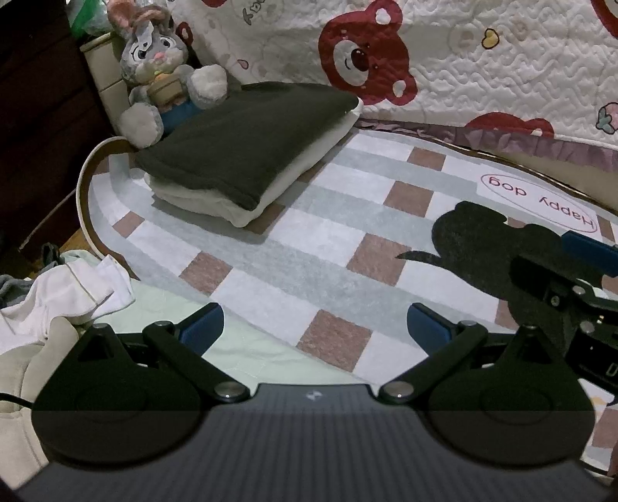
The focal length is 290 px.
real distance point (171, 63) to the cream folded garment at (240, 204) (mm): 544
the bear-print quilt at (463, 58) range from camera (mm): 396
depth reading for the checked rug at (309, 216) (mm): 426
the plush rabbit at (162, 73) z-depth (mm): 555
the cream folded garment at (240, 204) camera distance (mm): 364
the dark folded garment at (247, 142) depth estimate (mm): 390
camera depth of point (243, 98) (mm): 513
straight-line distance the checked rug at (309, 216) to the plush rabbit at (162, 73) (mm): 537
